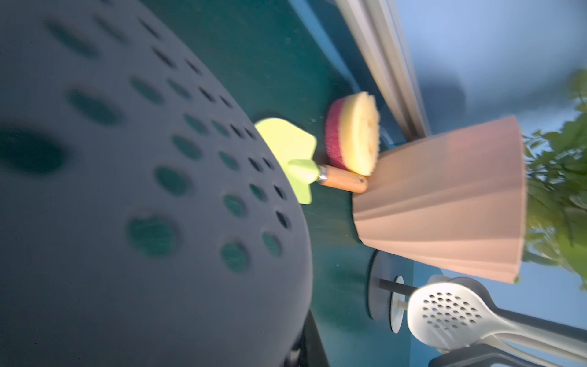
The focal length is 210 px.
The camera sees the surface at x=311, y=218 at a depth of 23.8 cm.
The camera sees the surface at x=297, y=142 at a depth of 20.3 cm.
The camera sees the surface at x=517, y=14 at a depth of 19.0 cm.
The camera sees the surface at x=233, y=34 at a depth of 15.5 cm.
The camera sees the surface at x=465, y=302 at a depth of 30.8 cm.
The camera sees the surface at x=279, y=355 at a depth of 6.1 cm.
